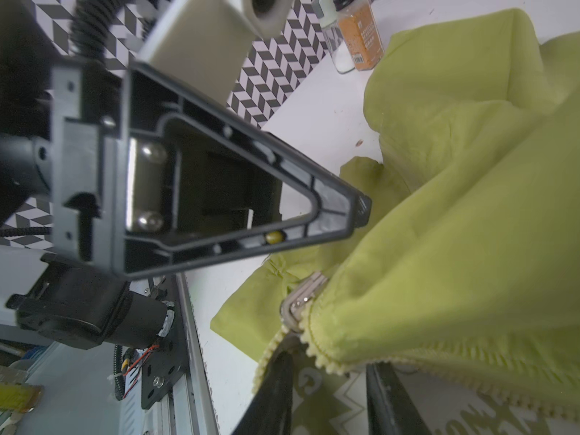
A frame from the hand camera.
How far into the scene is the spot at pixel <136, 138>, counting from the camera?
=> That's 3.2 in.
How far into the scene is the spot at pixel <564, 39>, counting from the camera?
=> That's 7.4 in.
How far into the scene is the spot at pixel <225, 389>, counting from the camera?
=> That's 10.0 in.
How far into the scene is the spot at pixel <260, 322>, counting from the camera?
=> That's 8.5 in.
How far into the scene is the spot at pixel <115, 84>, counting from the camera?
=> That's 3.7 in.
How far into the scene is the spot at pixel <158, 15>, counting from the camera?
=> That's 4.2 in.
